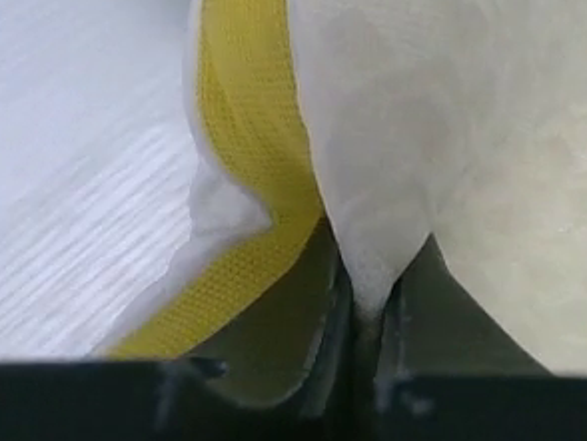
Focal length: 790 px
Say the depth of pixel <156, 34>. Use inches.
about 10.4 inches
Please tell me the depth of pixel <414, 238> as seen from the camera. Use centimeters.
about 12.2 centimeters
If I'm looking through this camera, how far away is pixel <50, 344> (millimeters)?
about 271 millimeters
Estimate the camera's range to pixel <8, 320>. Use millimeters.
about 271 millimeters
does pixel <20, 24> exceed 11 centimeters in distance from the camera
yes
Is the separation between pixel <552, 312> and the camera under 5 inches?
no
